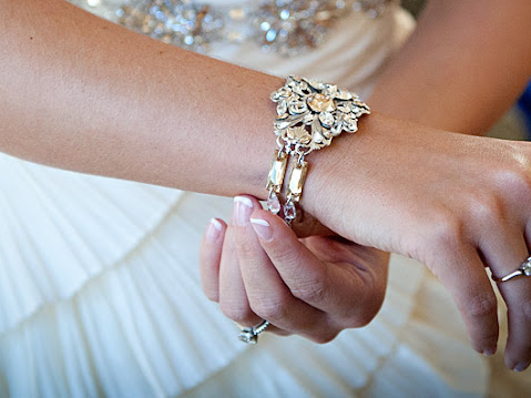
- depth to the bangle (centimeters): 46.7
